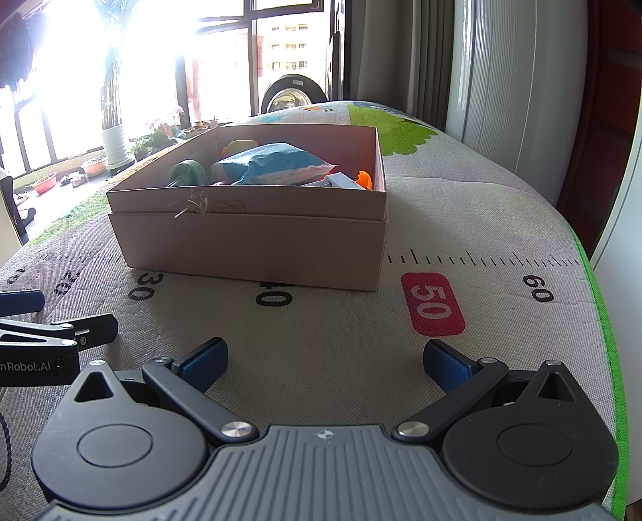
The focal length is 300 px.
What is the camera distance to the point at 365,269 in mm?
180

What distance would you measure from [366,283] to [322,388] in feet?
0.242

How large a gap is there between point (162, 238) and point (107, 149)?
2.809 m

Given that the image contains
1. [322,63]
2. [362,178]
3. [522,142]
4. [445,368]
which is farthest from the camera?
[322,63]

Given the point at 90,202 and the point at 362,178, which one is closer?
the point at 362,178

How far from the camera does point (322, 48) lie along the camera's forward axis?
78.22 inches

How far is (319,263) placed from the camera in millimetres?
182

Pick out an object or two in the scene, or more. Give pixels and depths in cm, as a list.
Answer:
- mat (461, 209): 29.5 cm
- blue bag (273, 162): 22.8 cm
- pink cardboard box (256, 243): 17.9 cm
- green spool (186, 172): 22.8 cm

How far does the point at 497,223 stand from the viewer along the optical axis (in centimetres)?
27.4

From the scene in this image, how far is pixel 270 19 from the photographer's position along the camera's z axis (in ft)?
5.894

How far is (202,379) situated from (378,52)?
907 millimetres

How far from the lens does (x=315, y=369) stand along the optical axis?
0.149 meters

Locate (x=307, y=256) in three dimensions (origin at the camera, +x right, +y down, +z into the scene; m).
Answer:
(-0.011, -0.009, 0.180)

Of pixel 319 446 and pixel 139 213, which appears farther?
pixel 139 213

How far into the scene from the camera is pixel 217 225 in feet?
0.571

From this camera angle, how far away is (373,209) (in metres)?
0.157

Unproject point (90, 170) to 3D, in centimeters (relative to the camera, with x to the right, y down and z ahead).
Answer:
(-226.6, -96.8, 209.3)

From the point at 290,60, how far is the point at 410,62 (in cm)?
191.6
